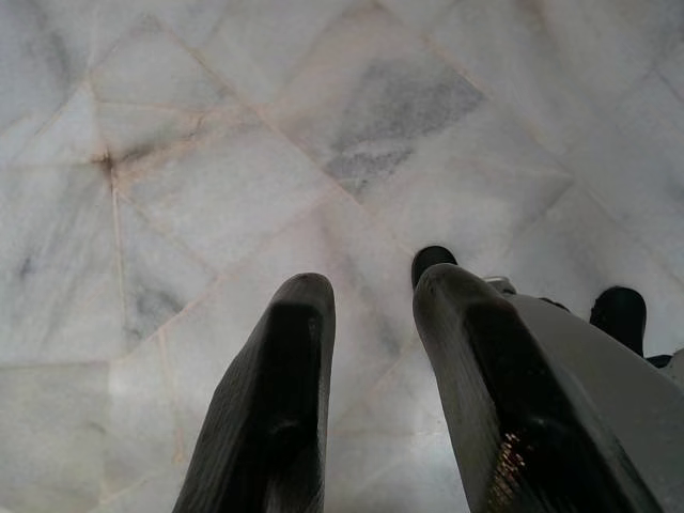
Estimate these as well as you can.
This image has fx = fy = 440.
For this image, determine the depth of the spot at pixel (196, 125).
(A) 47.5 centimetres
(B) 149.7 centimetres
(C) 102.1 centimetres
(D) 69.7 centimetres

(D) 69.7 centimetres

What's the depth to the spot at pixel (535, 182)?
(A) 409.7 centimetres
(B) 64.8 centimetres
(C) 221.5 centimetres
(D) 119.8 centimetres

(B) 64.8 centimetres

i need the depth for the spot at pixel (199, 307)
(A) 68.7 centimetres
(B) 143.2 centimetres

(A) 68.7 centimetres

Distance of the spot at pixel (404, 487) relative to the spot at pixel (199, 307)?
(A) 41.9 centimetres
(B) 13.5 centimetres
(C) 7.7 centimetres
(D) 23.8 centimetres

(A) 41.9 centimetres

